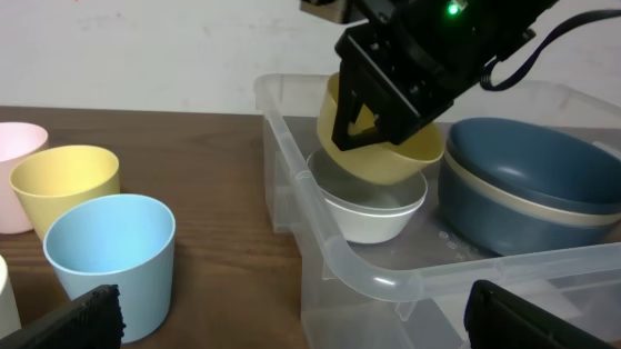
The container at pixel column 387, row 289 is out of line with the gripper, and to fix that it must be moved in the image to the left.
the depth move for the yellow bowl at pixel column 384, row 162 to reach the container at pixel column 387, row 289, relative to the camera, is closer
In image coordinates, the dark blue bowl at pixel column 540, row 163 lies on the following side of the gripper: right.
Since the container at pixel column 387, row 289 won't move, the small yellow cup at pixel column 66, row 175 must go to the right in the image to meet it.
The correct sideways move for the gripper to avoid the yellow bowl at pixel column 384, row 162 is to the left.
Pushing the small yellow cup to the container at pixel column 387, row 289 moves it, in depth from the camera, closer
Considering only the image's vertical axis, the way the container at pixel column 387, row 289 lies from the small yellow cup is down.
